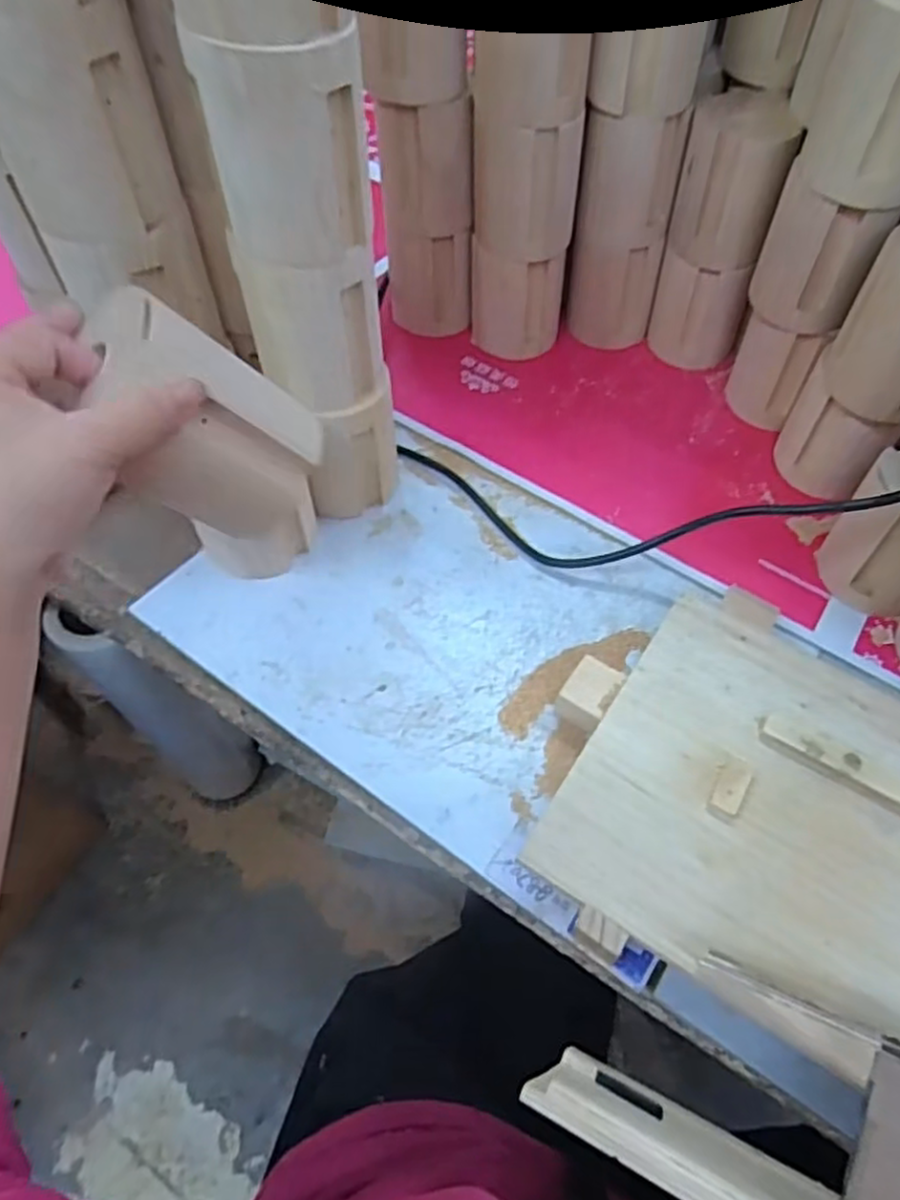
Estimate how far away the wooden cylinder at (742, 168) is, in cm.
55.8
